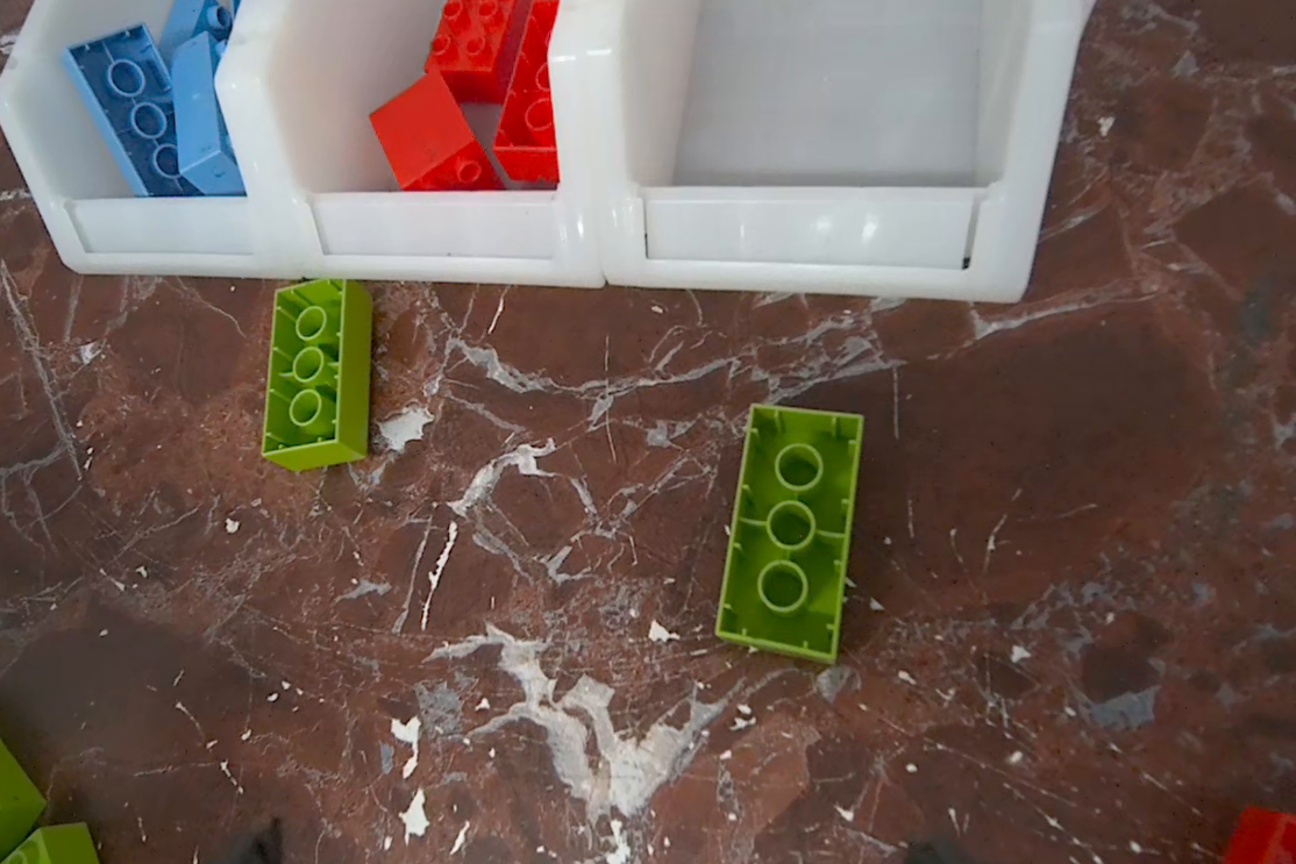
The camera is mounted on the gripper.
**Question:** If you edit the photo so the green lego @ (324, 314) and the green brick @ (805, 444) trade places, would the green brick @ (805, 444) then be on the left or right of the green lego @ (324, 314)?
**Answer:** left

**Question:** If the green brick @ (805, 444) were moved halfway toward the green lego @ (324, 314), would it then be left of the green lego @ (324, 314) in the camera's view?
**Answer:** no

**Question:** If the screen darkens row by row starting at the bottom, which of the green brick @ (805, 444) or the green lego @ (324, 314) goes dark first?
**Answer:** the green brick

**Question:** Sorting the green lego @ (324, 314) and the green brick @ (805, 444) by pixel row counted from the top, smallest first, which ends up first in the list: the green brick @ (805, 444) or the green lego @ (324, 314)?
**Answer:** the green lego

